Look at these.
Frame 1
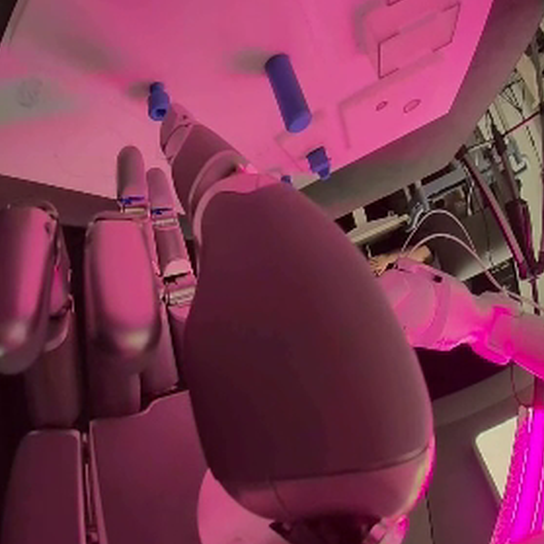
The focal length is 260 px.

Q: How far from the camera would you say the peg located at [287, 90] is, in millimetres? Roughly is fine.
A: 131 mm.
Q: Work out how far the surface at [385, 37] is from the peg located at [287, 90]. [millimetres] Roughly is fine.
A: 75 mm.
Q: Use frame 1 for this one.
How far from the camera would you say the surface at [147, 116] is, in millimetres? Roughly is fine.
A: 151 mm.
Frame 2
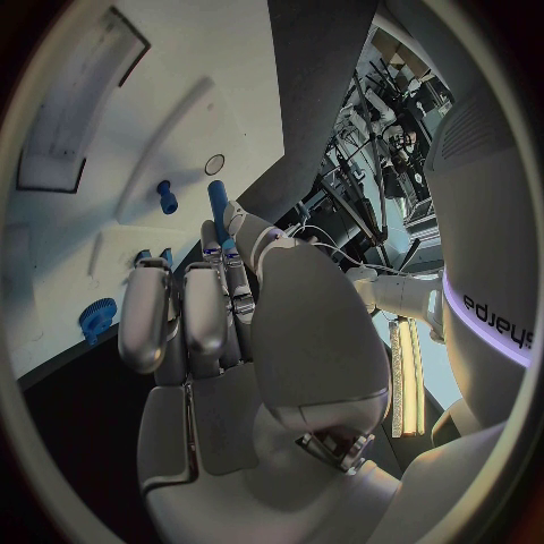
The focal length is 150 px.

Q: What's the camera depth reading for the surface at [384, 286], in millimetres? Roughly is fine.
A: 364 mm.
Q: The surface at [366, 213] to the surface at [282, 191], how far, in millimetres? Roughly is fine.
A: 454 mm.
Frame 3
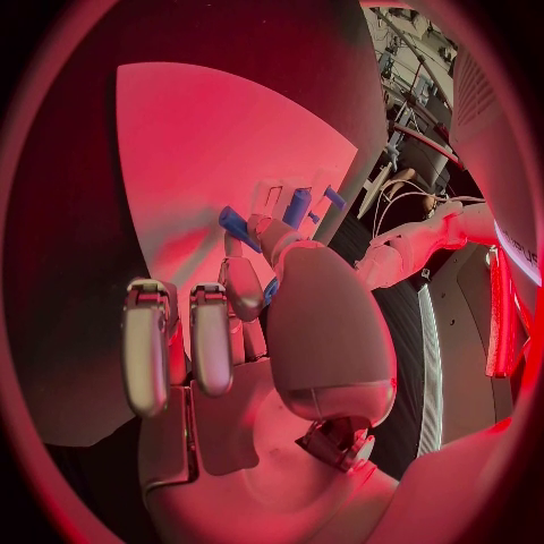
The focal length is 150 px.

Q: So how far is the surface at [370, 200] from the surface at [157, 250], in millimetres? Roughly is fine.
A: 1864 mm.
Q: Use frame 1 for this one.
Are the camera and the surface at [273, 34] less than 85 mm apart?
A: No.
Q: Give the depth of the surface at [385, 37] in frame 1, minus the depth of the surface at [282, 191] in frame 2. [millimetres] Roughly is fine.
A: -240 mm.
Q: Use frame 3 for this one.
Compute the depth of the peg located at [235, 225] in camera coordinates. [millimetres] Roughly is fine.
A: 123 mm.
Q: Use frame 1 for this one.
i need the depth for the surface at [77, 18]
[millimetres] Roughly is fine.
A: 73 mm.
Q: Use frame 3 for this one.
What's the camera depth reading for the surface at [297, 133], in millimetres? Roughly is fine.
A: 125 mm.
